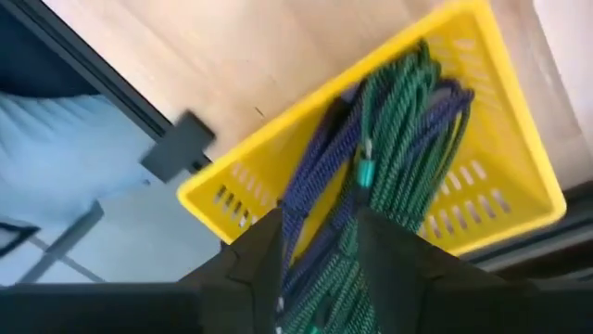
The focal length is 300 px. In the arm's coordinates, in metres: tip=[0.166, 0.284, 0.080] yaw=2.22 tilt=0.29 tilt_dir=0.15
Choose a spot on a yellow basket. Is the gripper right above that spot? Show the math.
Yellow basket: at (516, 181)
Where the gripper would land: (329, 150)
Error right in the picture ≈ 0.096 m
Error up in the picture ≈ -0.015 m
Picture right, in the arm's axes = (cos(yaw), sin(yaw)) = (cos(2.22), sin(2.22)) = (-0.605, 0.797)
Picture up, in the arm's axes = (-sin(yaw), cos(yaw)) = (-0.797, -0.605)
Move = error right × picture right + error up × picture up = 0.096 × (-0.605, 0.797) + (-0.015) × (-0.797, -0.605) = (-0.046, 0.086) m
Target = tip + move = (0.166, 0.284) + (-0.046, 0.086) = (0.120, 0.370) m
Distance to move = √((-0.046)² + 0.086²) = 0.098 m
Lined up (within 0.02 m)? 0.098 ≥ 0.02, so no
